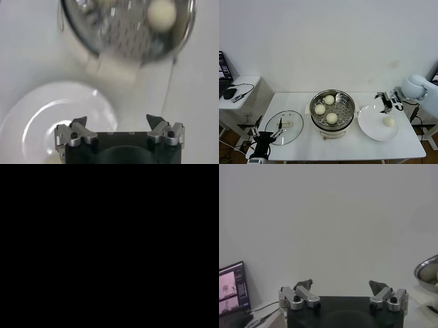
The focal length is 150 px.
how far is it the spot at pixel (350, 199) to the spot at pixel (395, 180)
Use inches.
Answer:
~8.5 inches.
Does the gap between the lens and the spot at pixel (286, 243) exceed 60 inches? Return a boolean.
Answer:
False
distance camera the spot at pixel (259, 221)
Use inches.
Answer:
~31.6 inches.
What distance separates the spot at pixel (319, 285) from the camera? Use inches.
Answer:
~29.8 inches.
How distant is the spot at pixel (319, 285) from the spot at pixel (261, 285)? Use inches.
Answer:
~13.0 inches.
